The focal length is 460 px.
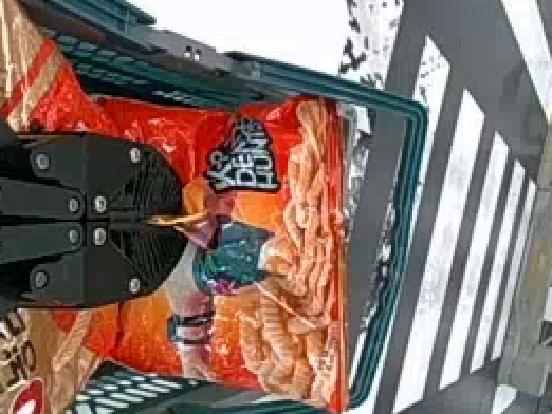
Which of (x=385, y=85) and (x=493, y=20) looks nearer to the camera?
(x=385, y=85)

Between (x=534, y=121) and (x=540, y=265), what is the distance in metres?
2.40

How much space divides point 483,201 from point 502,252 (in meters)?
1.21

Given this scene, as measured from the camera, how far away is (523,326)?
5.76 metres

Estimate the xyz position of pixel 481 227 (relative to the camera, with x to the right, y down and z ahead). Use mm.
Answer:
(1786, 174, 3803)

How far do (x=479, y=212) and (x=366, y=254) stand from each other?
1850mm

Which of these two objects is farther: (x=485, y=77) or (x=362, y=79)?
(x=485, y=77)

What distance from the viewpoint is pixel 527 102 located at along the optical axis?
4.29 meters

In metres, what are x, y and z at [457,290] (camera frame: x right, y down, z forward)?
(1.482, 0.682, 3.570)

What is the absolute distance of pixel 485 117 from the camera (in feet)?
10.94

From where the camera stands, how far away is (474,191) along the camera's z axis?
349.6cm

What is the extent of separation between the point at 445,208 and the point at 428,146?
0.58 m

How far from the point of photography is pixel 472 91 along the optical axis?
3042mm

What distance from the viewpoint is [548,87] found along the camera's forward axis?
501.9cm

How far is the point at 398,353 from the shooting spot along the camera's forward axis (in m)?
2.81

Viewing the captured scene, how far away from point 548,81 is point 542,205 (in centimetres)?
165.7

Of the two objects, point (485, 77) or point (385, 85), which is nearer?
point (385, 85)

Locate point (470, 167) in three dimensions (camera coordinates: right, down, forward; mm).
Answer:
(1459, -296, 3295)

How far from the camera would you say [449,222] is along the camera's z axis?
3143 millimetres

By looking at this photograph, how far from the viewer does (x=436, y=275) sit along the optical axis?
3.12 meters

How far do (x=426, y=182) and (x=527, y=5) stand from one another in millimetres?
2058
